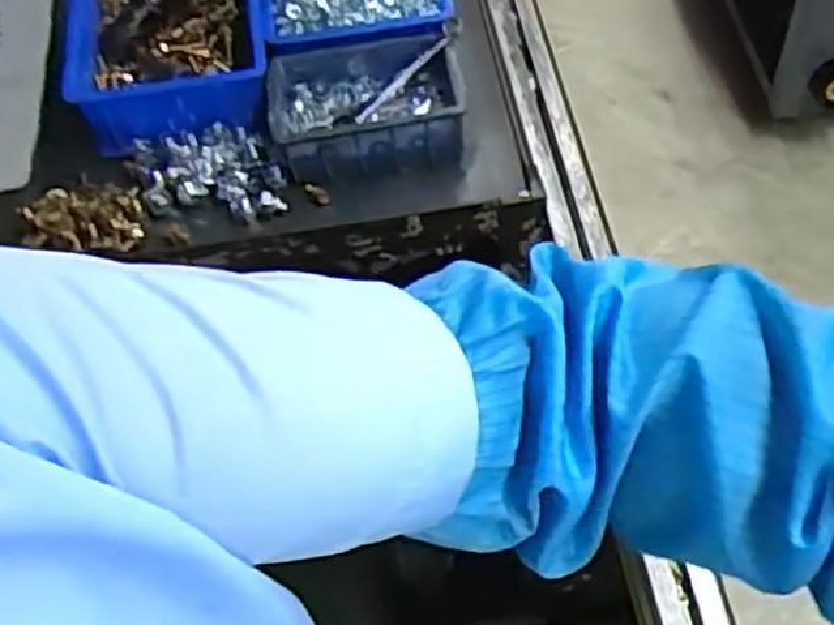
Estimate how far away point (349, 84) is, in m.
0.71
